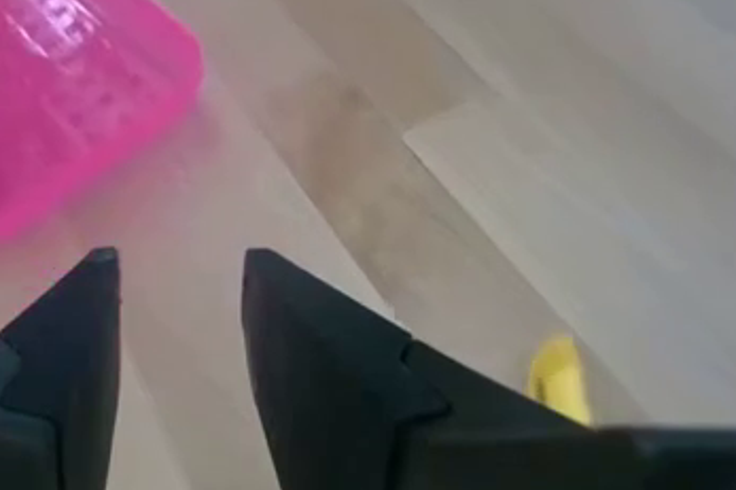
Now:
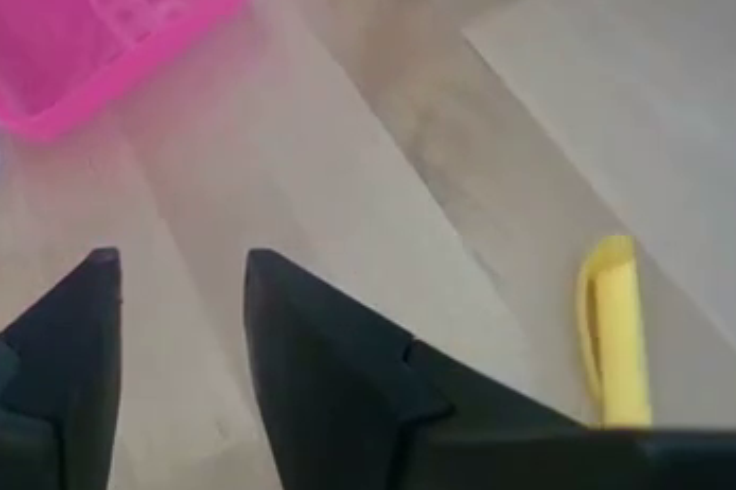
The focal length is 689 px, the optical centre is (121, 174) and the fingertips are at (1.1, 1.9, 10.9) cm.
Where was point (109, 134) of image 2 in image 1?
[59, 235]
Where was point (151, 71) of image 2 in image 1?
[104, 172]
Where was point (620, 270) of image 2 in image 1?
[566, 372]
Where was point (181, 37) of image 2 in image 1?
[133, 139]
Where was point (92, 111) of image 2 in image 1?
[43, 211]
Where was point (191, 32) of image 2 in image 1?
[143, 135]
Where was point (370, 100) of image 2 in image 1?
[316, 202]
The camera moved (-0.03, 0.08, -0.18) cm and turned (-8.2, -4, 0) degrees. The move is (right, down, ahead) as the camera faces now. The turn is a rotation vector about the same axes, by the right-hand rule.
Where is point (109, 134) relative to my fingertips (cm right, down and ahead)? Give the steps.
In image 1: (59, 235)
Lens distortion: small
With the camera's turn undone = (59, 235) rotated by (8.2, 4, 0) degrees = (107, 136)
Shift in x = 107 - 109 = -2 px, too small to triangulate
Depth ≈ 29.9 cm
Right of the camera = (x - centre x) × depth / focal length = (109 - 121) × 29.9 / 689 = -0.5 cm
Down from the camera = (y - centre y) × depth / focal length = (134 - 174) × 29.9 / 689 = -1.7 cm
From the fingertips = (right, down, depth) - fingertips = (-0.5, -1.7, 29.9) - (1.1, 1.9, 10.9) = (-1.6, -3.6, 19.0) cm
Would closing now pinch that exact spot? no
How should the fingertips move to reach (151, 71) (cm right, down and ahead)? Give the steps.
In image 1: (104, 172)
Lens distortion: small
With the camera's turn undone = (104, 172) rotated by (8.2, 4, 0) degrees = (152, 73)
Shift in y = 73 - 71 = 2 px, too small to triangulate
Depth ≈ 29.1 cm
Right of the camera = (x - centre x) × depth / focal length = (151 - 121) × 29.1 / 689 = 1.3 cm
Down from the camera = (y - centre y) × depth / focal length = (71 - 174) × 29.1 / 689 = -4.4 cm
From the fingertips = (right, down, depth) - fingertips = (1.3, -4.4, 29.1) - (1.1, 1.9, 10.9) = (0.2, -6.3, 18.2) cm
Would closing now pinch that exact spot? no
